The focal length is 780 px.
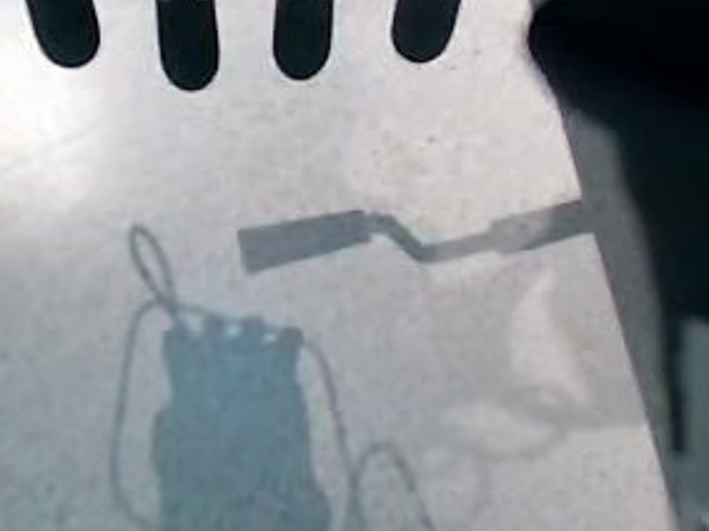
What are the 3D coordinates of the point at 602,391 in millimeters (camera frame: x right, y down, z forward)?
(171, 89, 565)

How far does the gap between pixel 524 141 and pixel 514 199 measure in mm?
41

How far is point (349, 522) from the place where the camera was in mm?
498

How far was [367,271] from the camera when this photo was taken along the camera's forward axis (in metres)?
0.52

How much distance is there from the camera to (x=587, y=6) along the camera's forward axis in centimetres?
8.7

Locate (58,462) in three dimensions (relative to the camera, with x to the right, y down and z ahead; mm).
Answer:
(-176, 116, 444)

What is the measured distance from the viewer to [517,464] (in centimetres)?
54.0

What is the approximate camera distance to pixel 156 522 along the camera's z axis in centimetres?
45.9

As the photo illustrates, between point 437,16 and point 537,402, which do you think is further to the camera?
point 537,402

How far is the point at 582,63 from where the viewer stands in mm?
94

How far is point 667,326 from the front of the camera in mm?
121

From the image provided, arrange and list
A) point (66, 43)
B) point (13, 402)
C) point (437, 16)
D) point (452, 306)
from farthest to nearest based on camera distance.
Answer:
point (452, 306) → point (13, 402) → point (437, 16) → point (66, 43)

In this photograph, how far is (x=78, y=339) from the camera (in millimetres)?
454

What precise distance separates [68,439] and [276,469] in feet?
0.42

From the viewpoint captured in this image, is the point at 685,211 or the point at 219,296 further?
the point at 219,296

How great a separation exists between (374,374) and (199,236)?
0.14m

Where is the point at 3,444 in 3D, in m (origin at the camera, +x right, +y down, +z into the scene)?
(-0.206, 0.104, 0.436)

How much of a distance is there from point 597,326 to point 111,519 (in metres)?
0.35

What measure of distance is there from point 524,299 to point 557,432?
0.10 metres

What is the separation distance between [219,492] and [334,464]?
76mm

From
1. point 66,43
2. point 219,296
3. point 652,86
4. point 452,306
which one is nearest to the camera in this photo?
point 652,86

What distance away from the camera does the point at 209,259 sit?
48.3cm

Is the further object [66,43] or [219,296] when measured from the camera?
[219,296]
